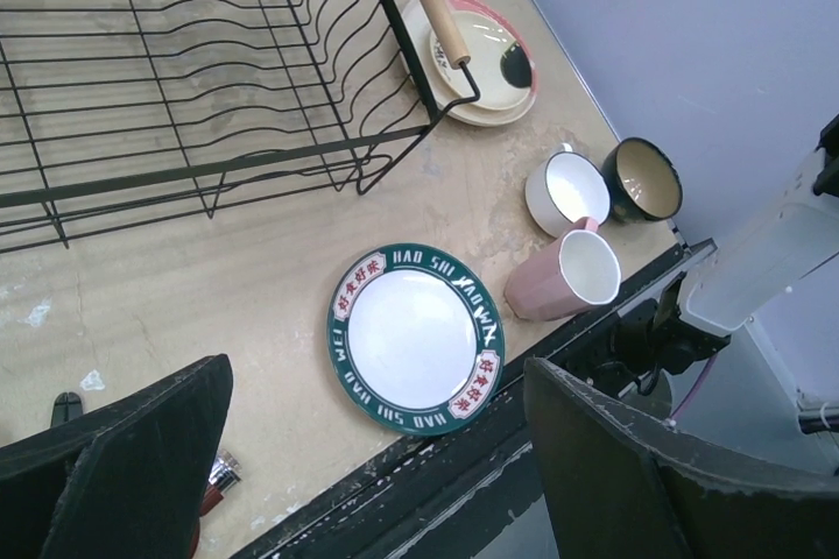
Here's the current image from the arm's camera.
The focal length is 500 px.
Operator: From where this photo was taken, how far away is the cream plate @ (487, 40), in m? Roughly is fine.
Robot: 0.69 m
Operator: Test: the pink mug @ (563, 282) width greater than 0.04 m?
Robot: yep
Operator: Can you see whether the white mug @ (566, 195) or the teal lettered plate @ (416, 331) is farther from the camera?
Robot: the white mug
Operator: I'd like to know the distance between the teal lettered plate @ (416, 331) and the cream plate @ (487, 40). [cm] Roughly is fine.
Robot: 43 cm
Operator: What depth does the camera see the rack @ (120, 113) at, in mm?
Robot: 482 mm
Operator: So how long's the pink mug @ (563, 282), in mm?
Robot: 126 mm
